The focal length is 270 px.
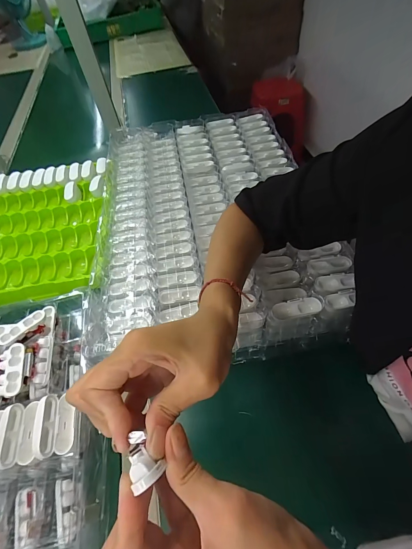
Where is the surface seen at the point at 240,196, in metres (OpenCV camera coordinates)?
(0.047, -0.107, 0.377)

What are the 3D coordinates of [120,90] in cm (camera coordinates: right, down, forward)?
(-35.5, -76.8, 115.5)

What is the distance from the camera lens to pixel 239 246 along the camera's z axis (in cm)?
32.1

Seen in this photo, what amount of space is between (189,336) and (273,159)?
0.507 m

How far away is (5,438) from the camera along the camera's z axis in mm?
312

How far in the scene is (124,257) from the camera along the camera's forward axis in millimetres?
460

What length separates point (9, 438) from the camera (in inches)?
12.35

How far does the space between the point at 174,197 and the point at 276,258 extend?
0.247 meters

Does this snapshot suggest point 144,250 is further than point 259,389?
Yes

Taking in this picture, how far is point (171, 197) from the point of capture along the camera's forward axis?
0.559 metres

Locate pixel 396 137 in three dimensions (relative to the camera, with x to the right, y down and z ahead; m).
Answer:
(0.138, -0.099, 0.199)

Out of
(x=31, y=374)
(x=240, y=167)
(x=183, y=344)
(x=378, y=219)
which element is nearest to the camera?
(x=183, y=344)

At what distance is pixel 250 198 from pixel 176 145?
37.8cm

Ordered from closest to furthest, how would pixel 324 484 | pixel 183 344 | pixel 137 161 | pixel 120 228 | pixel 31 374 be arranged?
pixel 183 344, pixel 324 484, pixel 31 374, pixel 120 228, pixel 137 161

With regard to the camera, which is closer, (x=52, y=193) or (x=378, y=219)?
(x=378, y=219)

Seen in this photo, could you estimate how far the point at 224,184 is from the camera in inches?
21.49

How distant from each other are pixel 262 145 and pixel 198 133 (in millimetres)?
160

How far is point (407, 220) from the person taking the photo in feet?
0.681

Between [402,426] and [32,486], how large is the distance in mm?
440

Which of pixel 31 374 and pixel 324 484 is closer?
pixel 324 484

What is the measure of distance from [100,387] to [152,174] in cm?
53.9

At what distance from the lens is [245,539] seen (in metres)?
0.139

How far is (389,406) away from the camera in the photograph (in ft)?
1.079
